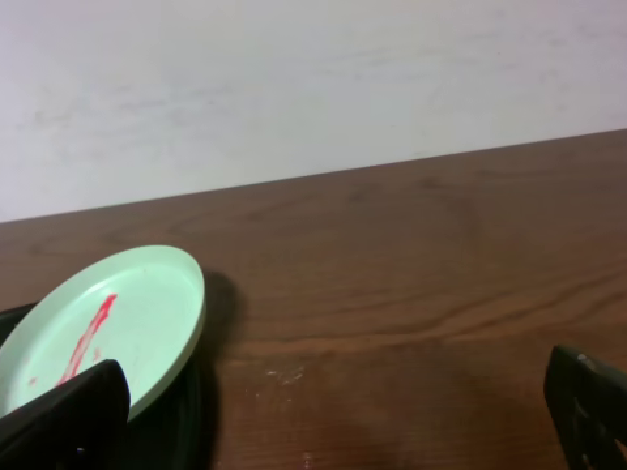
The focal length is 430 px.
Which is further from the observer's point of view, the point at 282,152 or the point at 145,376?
the point at 282,152

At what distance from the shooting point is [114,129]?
0.597 meters

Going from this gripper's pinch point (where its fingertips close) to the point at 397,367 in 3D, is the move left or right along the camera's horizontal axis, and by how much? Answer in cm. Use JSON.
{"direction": "right", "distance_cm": 6.0}

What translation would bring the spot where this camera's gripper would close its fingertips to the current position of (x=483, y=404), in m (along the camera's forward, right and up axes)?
(0.176, 0.108, -0.075)

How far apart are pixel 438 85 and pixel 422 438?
1.509ft

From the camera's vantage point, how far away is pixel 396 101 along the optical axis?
57.7cm

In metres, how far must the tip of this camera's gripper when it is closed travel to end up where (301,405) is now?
0.218

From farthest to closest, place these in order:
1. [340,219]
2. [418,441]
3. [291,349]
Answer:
[340,219]
[291,349]
[418,441]

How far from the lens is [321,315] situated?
0.370m

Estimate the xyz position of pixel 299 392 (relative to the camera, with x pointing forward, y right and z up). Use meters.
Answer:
(0.305, -0.010, -0.113)

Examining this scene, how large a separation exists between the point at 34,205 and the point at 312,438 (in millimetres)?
610

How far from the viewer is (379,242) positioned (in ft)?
1.490

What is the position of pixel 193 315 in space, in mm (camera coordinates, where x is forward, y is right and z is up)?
(340, -95, -64)

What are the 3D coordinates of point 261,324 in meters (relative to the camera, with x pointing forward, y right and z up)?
(0.373, -0.045, -0.078)

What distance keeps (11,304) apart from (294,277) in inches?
12.66

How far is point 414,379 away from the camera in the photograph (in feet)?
0.975

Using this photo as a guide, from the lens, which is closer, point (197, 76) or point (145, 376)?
point (145, 376)

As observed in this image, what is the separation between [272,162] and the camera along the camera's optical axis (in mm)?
623

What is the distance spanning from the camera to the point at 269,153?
616 mm

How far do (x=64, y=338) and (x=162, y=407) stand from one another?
5.42 inches

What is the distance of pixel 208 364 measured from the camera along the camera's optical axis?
34.3 cm

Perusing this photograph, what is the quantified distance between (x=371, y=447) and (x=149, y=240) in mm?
396

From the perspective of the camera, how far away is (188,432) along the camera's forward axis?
27.9 cm

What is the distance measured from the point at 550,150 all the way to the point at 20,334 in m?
0.647

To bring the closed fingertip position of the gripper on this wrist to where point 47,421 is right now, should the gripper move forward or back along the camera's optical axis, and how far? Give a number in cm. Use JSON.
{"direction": "back", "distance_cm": 2.3}

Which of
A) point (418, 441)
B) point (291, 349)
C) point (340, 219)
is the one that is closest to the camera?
point (418, 441)

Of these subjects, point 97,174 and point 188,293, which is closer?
point 188,293
